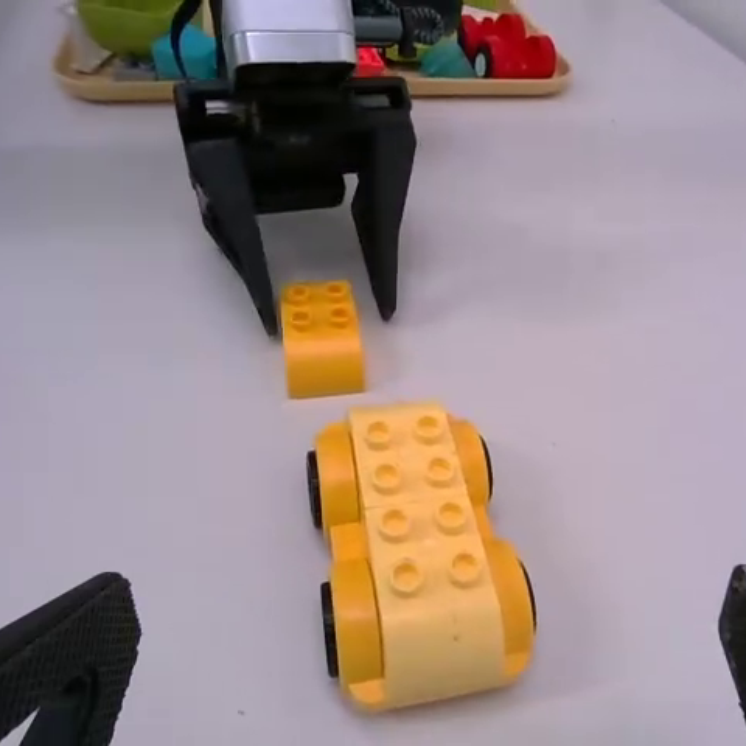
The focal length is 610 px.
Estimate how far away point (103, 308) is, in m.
0.277
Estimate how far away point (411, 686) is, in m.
0.156
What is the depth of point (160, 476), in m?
0.222
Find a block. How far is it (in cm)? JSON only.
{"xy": [322, 342], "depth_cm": 24.3}
